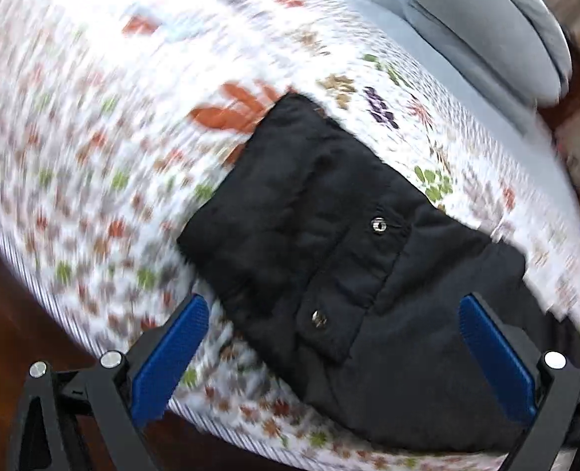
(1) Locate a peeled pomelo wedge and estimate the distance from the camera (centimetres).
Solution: Not in the image.
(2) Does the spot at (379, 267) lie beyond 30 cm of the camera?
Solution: No.
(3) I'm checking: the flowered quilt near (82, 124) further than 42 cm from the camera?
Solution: No.
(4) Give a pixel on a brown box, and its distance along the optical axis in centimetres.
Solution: Not in this picture.
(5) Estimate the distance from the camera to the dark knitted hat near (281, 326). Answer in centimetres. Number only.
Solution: Not in view.
